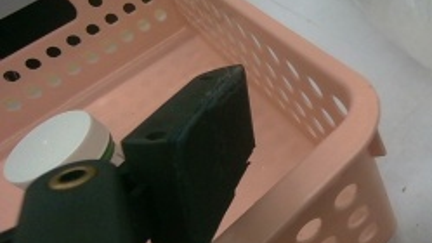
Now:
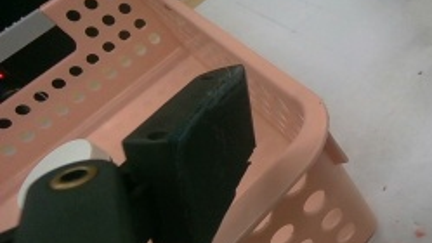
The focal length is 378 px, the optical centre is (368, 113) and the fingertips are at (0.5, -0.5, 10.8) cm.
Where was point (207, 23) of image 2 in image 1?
out of view
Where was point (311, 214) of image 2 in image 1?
[340, 209]
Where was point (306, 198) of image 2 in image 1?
[338, 192]
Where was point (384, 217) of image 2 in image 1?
[403, 220]
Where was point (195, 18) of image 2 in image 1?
out of view
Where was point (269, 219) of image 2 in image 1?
[300, 211]
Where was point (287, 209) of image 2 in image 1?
[319, 201]
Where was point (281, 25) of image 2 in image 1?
[296, 13]
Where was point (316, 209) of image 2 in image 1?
[346, 204]
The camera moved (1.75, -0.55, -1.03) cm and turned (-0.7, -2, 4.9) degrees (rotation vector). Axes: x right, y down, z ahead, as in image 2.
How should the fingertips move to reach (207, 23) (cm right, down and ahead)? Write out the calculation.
In image 1: out of view, so can't triangulate
Estimated depth ≈ 17.0 cm
Right of the camera = (x - centre x) · depth / focal length = (207 - 368) · 17.0 / 378 = -7.2 cm
Down from the camera = (y - centre y) · depth / focal length = (23 - 113) · 17.0 / 378 = -4.0 cm
Offset = (right, down, depth) - fingertips = (-7.2, -4.0, 17.0) - (0.5, -0.5, 10.8) = (-7.7, -3.5, 6.2) cm
Would closing now pinch that exact spot? no
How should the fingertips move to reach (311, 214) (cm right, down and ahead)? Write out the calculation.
In image 1: (340, 209)
Lens distortion: small
Corrected for the turn = (340, 209) rotated by (0.7, 2, -4.9) degrees = (361, 205)
Parallax in x = 361 - 311 = 50 px
Pixels from centre = 361 - 368 = -7 px
Depth = (focal length · move right - pixels from centre · move ahead) / parallax = (378 · 1.75 - (-7) · (-1.03)) / 50 = (661.5 - 7.21) / 50 = 654.29 / 50 = 13.1 cm
Right of the camera = (x - centre x) · depth / focal length = (311 - 368) · 13.1 / 378 = -2.0 cm
Down from the camera = (y - centre y) · depth / focal length = (214 - 113) · 13.1 / 378 = 3.5 cm
Offset = (right, down, depth) - fingertips = (-2.0, 3.5, 13.1) - (0.5, -0.5, 10.8) = (-2.5, 4.0, 2.3) cm
Would closing now pinch that exact spot? no
